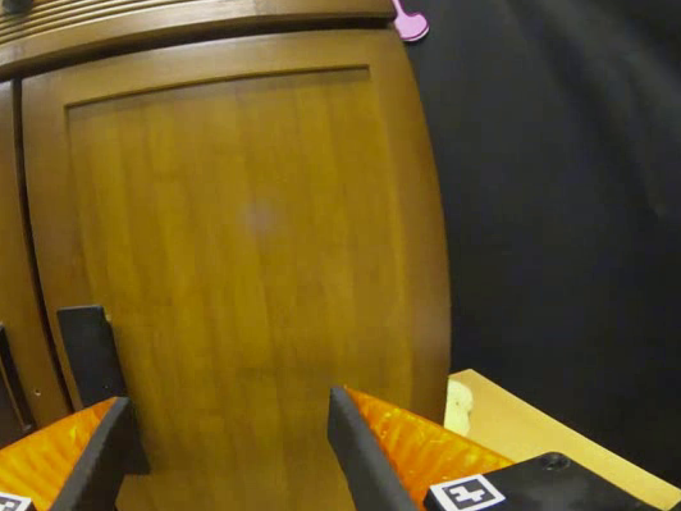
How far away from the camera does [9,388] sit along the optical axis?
185 mm

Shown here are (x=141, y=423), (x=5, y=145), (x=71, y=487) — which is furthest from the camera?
(x=141, y=423)

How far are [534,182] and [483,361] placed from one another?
507 mm

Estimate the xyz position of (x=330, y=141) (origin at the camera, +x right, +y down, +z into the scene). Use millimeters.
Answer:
(-3, -77, 237)

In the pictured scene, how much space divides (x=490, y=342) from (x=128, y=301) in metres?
0.949

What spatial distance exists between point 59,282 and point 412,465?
223mm

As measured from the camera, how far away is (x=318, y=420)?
260 millimetres

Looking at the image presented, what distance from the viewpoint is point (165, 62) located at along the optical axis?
0.672 feet

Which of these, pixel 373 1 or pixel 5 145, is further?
pixel 373 1

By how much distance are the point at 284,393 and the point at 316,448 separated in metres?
0.060

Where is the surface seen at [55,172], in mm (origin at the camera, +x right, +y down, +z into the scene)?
(-168, -56, 195)

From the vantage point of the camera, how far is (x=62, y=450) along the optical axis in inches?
3.42

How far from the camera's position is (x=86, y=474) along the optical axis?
0.079 m

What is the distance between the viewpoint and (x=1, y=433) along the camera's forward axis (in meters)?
0.176

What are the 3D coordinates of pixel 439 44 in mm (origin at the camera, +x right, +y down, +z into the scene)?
(295, -587, 901)

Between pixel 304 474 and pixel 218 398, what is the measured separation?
0.331ft

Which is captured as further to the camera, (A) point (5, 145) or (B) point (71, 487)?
(A) point (5, 145)

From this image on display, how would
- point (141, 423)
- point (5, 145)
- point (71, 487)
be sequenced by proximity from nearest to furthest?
1. point (71, 487)
2. point (5, 145)
3. point (141, 423)

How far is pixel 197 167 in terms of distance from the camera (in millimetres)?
219

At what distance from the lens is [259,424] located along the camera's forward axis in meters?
0.251

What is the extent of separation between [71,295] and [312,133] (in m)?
0.187

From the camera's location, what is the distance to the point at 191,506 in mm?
251

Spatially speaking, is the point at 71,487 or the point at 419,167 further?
the point at 419,167
